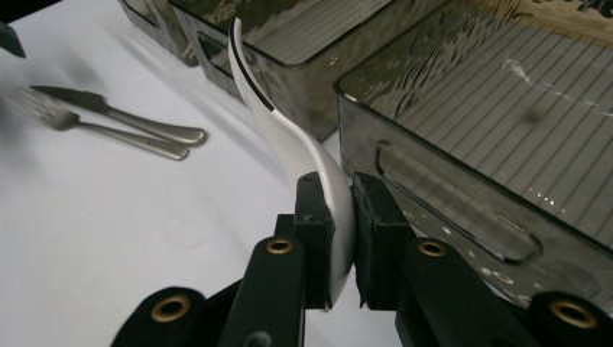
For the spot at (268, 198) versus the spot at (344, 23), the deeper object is the spot at (344, 23).
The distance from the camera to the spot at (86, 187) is 24.9 centimetres.
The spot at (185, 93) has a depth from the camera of 29.9 centimetres.
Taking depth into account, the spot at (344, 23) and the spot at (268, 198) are 21.7 centimetres apart.
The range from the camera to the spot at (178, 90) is 30.2 centimetres.
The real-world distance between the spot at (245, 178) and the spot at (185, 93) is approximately 12.6 centimetres.
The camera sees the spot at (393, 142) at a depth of 15.3 centimetres.
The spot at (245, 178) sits 23.2 centimetres from the camera.
